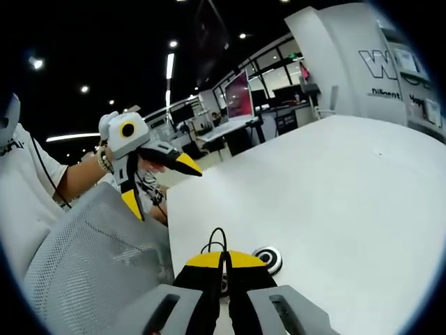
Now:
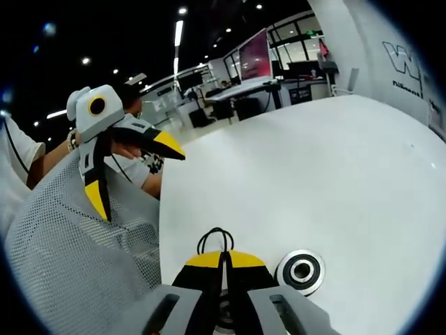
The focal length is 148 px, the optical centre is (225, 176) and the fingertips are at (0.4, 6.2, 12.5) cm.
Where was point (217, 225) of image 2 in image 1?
[218, 226]
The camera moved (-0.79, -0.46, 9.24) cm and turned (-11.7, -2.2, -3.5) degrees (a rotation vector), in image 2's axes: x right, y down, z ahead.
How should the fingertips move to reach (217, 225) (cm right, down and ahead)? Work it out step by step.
Match in image 1: (218, 226)
Lens distortion: too large to triangulate
Estimated depth: about 17.4 cm
Right of the camera: about -1.0 cm
Down from the camera: about 6.1 cm
Offset = (right, down, depth) - fingertips = (-1.0, 6.1, 17.4) - (0.4, 6.2, 12.5) = (-1.4, -0.1, 4.9) cm
Is that point where the fingertips would close? no
